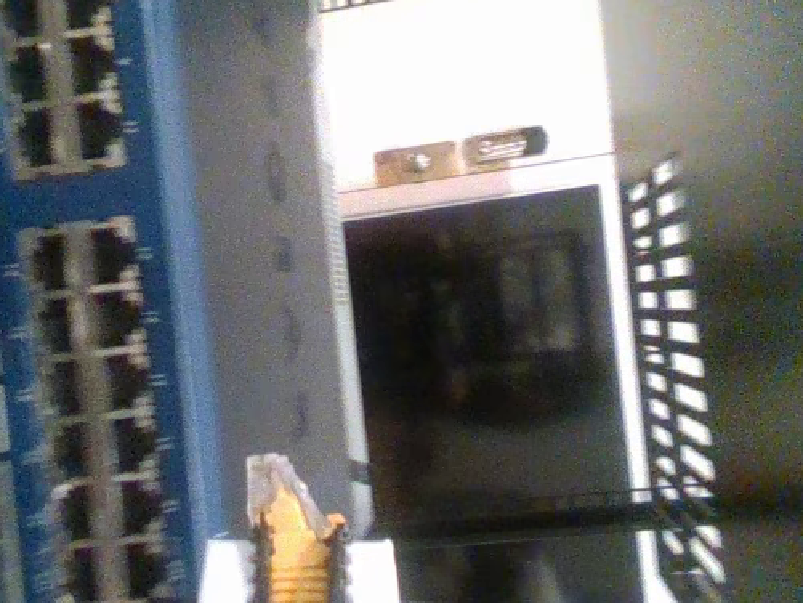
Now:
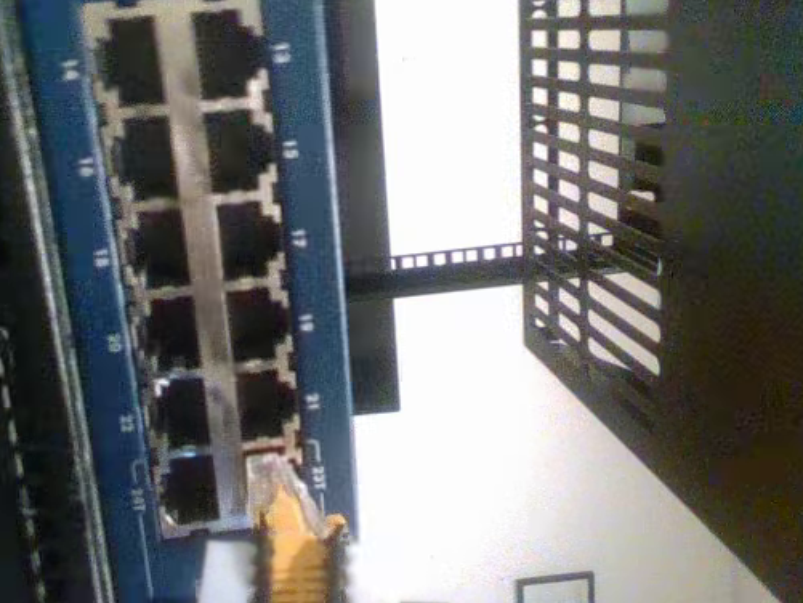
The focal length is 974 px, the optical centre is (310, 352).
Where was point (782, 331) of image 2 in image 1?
[777, 521]
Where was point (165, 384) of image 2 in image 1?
[66, 489]
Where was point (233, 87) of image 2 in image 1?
[110, 277]
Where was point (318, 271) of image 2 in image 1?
[172, 404]
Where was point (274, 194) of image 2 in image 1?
[139, 349]
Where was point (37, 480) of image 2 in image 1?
out of view
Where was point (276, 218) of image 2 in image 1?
[141, 366]
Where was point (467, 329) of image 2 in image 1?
hidden
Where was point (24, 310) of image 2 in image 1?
out of view
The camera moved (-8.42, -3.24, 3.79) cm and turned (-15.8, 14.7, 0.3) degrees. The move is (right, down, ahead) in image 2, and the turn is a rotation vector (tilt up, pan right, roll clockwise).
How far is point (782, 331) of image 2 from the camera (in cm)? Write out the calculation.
Same point in image 1: (777, 521)
Lens distortion: small
Without the rotation = (777, 521) rotated by (15.8, -14.7, -0.3) degrees = (494, 245)
Disparity in x = 494 - 782 = -288 px
Pixels from centre = 494 - 310 = 184 px
Depth = (focal length · move right - pixels from centre · move ahead) / disparity = (974 · (-8.42) - 184 · 3.79) / (-288) = (-8201.08 - 697.36) / (-288) = -8898.44 / (-288) = 30.9 cm
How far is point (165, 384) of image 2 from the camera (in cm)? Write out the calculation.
Same point in image 1: (66, 489)
Lens distortion: small
Without the rotation = (66, 489) rotated by (15.8, -14.7, -0.3) degrees = (-226, 219)
Disparity in x = -226 - 165 = -391 px
Pixels from centre = -226 - 310 = -536 px
Depth = (focal length · move right - pixels from centre · move ahead) / disparity = (974 · (-8.42) - (-536) · 3.79) / (-391) = (-8201.08 - (-2031.44)) / (-391) = -6169.64 / (-391) = 15.8 cm
